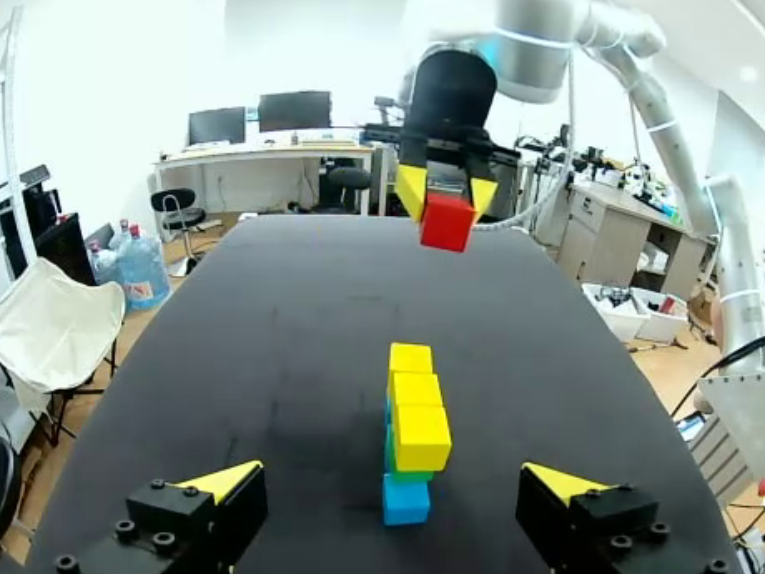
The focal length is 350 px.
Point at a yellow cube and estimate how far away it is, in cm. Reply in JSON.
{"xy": [419, 425], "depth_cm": 20.8}
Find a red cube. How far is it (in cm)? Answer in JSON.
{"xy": [446, 225], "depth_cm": 21.3}
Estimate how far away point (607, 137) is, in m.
2.452
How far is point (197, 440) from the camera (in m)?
0.278
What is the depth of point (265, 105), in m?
2.386
